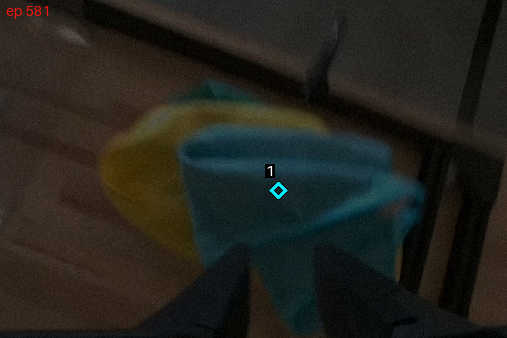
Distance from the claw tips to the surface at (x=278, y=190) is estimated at 7.2 in.
